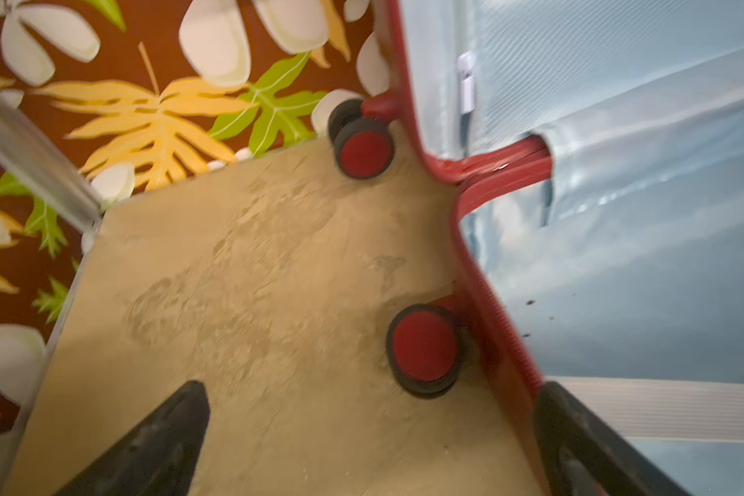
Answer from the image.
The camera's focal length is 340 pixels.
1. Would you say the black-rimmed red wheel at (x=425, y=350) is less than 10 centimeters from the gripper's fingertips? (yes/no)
no
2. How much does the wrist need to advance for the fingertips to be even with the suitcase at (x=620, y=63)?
~19.3 centimeters
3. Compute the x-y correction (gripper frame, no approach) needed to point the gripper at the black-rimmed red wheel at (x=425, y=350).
3.8 centimeters right, then 9.8 centimeters down
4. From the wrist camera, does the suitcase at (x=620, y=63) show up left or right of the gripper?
right
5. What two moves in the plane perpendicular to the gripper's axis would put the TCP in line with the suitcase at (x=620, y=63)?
17.7 centimeters right, then 7.0 centimeters up
